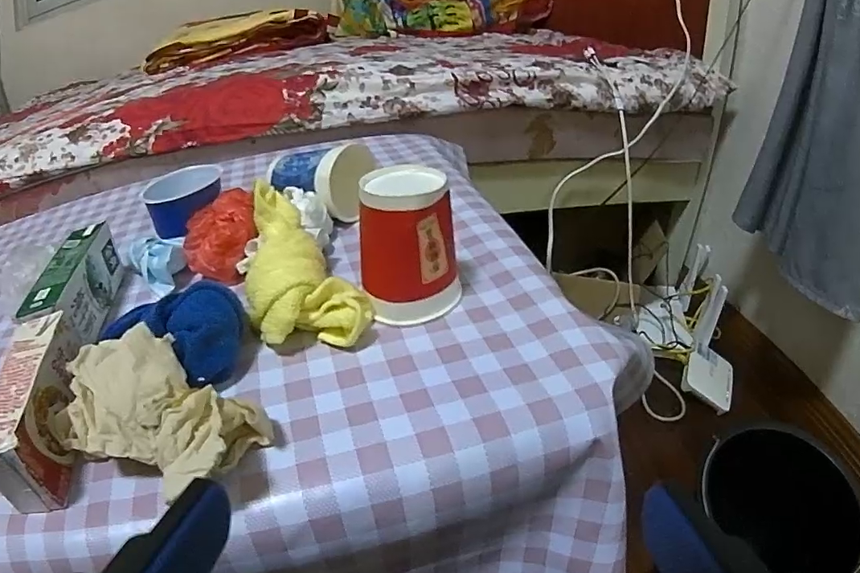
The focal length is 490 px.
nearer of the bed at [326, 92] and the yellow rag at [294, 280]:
The yellow rag
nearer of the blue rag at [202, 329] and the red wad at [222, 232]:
The blue rag
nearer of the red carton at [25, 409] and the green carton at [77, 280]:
The red carton
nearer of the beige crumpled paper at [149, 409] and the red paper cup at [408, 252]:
The beige crumpled paper
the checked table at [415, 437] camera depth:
23.5 centimetres
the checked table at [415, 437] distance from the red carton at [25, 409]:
20.2 centimetres
